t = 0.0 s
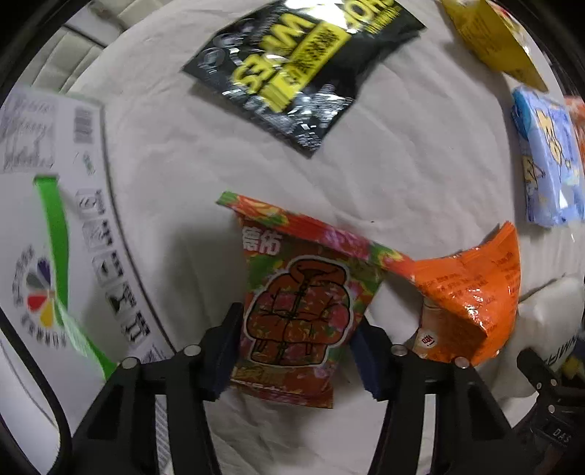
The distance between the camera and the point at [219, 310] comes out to 96 mm.
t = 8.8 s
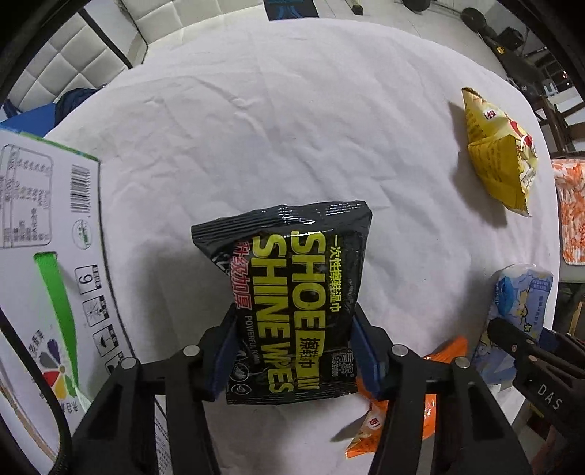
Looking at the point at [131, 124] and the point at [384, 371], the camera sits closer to the point at [384, 371].
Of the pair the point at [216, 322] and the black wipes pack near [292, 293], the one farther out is the point at [216, 322].
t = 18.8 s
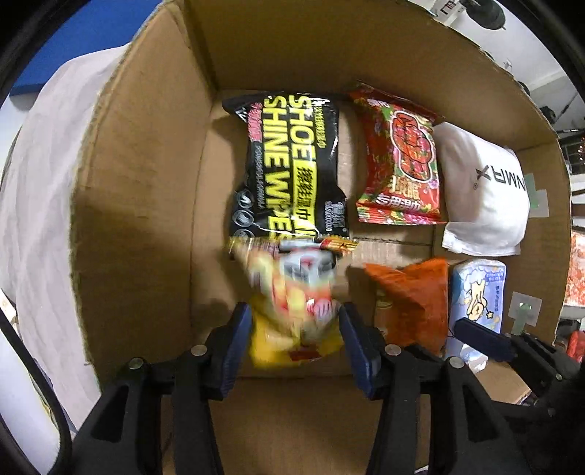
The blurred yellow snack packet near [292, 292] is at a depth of 113 mm.
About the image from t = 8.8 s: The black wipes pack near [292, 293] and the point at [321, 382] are 54 mm apart.
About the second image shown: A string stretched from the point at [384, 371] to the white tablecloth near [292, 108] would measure 124 mm.
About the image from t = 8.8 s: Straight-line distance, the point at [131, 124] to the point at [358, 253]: 148 mm.
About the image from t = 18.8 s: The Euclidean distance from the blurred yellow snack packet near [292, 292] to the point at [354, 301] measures 77 mm.
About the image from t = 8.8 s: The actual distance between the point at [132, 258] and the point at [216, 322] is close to 63 mm.
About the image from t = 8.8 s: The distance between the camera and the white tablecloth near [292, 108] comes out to 100 mm.
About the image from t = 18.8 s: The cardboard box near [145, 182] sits 85 mm from the camera.
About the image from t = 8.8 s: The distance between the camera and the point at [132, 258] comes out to 108 mm.
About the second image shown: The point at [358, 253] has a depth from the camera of 84 mm.
